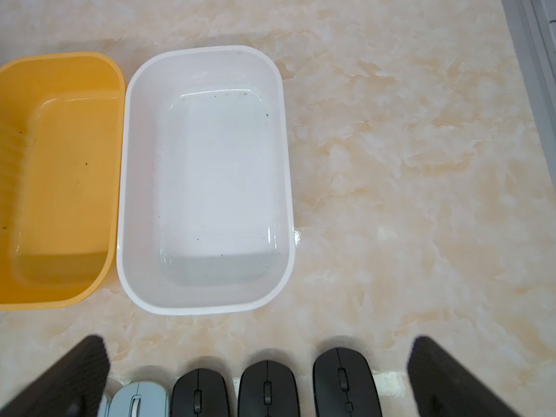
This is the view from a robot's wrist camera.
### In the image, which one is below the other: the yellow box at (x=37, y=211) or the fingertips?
the fingertips

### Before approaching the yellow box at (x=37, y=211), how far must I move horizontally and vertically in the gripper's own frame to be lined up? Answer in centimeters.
left 26.0, down 11.2

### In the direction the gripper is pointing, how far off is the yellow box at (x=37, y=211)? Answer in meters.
0.253

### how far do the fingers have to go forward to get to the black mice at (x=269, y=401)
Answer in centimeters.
11.2

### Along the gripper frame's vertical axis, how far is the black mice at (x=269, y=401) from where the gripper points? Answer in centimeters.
down 21.1

